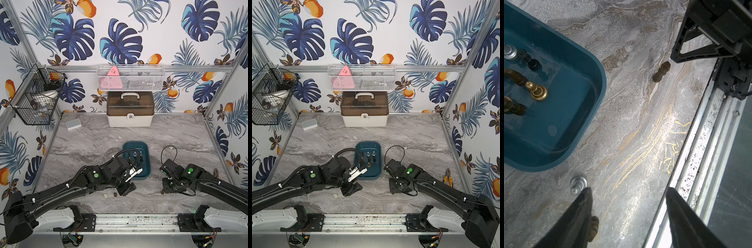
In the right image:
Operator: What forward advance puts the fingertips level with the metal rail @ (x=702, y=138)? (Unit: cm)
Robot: 15.8cm ahead.
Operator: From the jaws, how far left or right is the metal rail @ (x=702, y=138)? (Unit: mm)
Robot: That's 140mm right.
